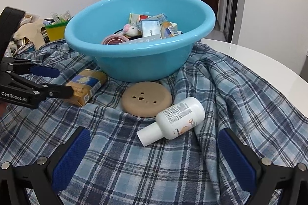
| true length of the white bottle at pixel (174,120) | 8.9 centimetres |
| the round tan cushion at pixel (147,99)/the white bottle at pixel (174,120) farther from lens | The round tan cushion |
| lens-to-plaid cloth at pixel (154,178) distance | 15.3 centimetres |
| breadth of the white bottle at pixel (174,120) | 3.8 centimetres |
